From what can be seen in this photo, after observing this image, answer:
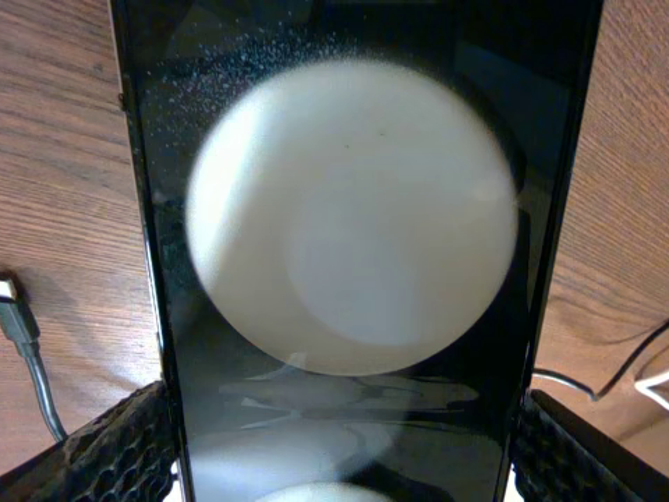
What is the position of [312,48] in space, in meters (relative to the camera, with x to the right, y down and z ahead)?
(-0.003, -0.030, 0.067)

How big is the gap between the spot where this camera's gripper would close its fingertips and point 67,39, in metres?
0.10

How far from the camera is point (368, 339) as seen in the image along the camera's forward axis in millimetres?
83

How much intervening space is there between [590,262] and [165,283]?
236mm

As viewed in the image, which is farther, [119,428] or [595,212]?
[595,212]

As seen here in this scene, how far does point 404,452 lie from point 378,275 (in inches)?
1.61

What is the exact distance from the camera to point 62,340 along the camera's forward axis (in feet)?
0.58

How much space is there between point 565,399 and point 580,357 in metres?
0.11

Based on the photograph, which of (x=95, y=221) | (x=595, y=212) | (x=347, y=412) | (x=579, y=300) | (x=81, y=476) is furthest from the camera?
(x=579, y=300)

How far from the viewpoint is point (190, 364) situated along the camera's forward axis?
0.281 ft

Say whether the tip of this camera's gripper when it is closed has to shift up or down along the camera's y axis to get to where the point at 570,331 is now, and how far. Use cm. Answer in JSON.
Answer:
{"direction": "down", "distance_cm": 2.2}

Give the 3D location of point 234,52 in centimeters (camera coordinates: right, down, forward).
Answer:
(-1.5, -2.9, 6.7)

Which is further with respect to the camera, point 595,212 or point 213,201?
point 595,212

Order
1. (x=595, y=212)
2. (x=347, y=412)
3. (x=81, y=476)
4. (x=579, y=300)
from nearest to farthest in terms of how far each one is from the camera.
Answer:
(x=81, y=476), (x=347, y=412), (x=595, y=212), (x=579, y=300)

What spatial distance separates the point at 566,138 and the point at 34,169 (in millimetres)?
129

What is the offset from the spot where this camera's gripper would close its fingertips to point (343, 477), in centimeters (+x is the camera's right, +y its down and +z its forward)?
(-0.1, 1.4, 0.1)

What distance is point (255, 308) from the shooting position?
0.266ft

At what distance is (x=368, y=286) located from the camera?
80 mm

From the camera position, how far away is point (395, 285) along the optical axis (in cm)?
7.9

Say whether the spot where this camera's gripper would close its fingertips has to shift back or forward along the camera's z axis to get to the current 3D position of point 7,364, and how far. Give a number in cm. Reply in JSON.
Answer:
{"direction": "forward", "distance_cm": 8.4}

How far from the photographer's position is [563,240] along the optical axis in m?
0.22

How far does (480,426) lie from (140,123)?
8.4cm

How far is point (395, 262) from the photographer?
3.07 inches

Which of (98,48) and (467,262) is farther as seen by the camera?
(98,48)

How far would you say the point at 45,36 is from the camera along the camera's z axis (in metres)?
0.10

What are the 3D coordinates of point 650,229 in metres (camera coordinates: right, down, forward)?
(0.170, -0.012, 0.234)

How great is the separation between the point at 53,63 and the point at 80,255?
6.5cm
